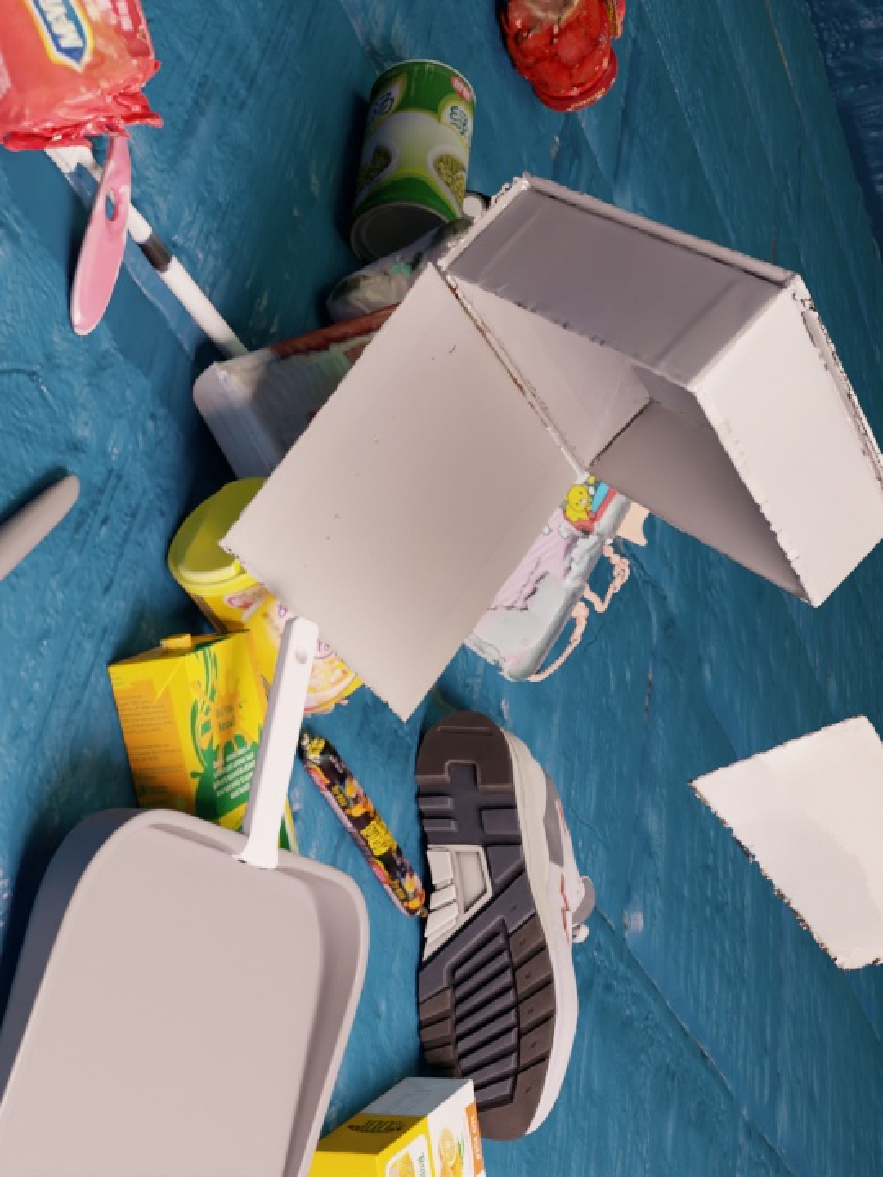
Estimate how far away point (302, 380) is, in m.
0.77
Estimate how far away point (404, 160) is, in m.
0.89
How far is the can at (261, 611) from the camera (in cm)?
71.2
